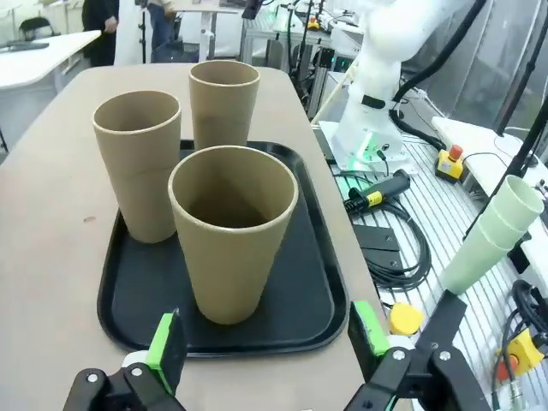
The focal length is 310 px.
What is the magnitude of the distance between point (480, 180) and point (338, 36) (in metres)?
1.789

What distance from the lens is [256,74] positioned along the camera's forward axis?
0.350m

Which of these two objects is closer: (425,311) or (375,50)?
(425,311)

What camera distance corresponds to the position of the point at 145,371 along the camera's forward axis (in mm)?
86

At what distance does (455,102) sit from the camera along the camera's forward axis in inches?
113.33

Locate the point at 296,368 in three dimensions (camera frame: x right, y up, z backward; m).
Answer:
(0.024, -0.155, -0.273)

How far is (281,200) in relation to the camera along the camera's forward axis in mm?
230

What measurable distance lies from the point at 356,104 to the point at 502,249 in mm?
482

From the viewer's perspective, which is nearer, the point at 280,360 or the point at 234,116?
the point at 280,360

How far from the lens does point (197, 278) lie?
9.27 inches

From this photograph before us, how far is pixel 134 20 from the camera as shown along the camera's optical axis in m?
2.342

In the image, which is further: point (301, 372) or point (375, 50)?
point (375, 50)

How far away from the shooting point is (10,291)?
26.3 centimetres

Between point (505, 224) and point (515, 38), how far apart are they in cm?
285.8

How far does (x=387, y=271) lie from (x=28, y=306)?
56.0cm

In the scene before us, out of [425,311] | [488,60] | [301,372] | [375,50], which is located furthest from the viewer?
[488,60]

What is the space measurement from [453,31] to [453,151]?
289.4 cm

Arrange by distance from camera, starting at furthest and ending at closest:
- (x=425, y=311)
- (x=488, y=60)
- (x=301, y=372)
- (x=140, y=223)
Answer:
(x=488, y=60) > (x=425, y=311) > (x=140, y=223) > (x=301, y=372)

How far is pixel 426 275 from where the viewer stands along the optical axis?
55.3 centimetres

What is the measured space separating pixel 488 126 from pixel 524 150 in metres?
2.814

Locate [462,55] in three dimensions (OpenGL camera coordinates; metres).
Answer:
(2.054, 1.660, -2.598)

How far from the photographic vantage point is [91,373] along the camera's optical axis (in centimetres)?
8.0

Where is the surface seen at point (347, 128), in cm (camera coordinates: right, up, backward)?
(19.4, 20.8, -77.0)
